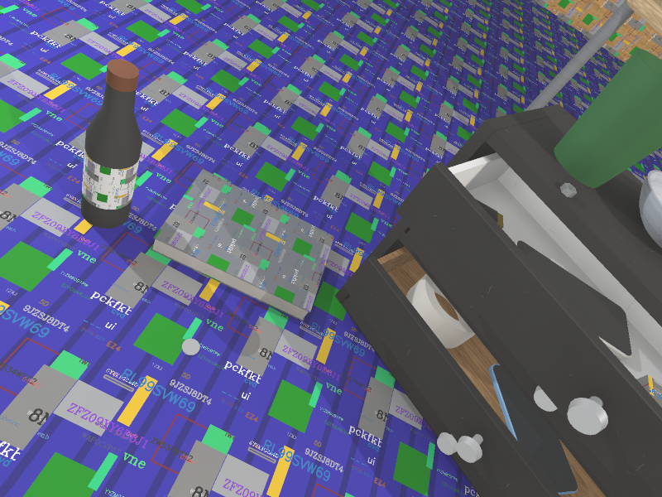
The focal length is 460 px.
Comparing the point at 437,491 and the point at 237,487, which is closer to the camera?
the point at 237,487

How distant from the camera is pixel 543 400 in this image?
470mm

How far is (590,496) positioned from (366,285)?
15.11 inches

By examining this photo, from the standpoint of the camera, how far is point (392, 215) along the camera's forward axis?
2.961 feet

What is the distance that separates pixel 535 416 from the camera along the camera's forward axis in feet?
1.975

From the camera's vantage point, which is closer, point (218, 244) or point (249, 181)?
point (218, 244)

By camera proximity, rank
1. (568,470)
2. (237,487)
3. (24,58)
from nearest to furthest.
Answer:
(237,487) → (568,470) → (24,58)

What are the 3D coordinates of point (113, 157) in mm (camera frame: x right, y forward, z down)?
(-247, 524, -103)

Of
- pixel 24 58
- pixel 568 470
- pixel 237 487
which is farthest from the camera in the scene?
pixel 24 58

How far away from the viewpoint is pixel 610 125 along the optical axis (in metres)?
0.438

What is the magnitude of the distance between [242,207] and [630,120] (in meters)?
0.502

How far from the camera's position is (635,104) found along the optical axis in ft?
1.368

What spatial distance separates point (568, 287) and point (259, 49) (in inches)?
33.48

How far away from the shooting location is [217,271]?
2.073 feet

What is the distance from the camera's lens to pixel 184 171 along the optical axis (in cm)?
73.8

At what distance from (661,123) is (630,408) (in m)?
0.251

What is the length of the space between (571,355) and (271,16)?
3.579 feet

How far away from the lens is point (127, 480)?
18.30 inches

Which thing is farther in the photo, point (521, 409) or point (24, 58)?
point (24, 58)

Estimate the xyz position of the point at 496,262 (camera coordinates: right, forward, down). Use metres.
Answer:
(0.142, 0.396, 0.012)

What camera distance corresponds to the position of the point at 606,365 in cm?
35.4

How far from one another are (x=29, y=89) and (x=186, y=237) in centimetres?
35.0

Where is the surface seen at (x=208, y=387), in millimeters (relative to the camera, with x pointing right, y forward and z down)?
(-148, 554, 167)
